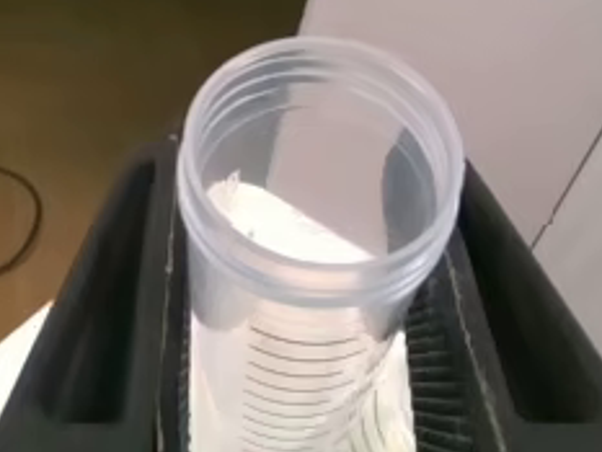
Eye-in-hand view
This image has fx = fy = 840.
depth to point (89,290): 9 cm
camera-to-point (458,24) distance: 94 cm
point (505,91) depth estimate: 101 cm
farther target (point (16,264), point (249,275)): Point (16,264)
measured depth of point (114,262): 10 cm
